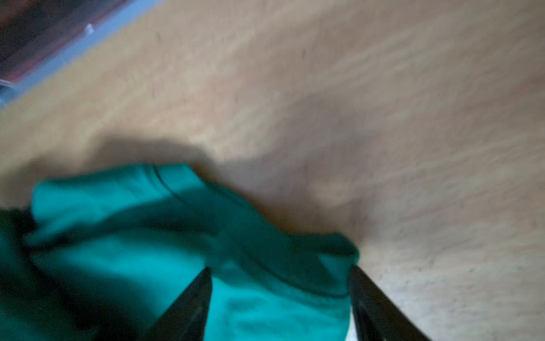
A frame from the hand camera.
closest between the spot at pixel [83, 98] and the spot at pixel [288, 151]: spot at pixel [288, 151]
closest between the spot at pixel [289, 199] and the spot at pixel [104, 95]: spot at pixel [289, 199]
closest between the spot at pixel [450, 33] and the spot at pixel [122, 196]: spot at pixel [450, 33]
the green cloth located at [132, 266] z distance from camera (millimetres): 119
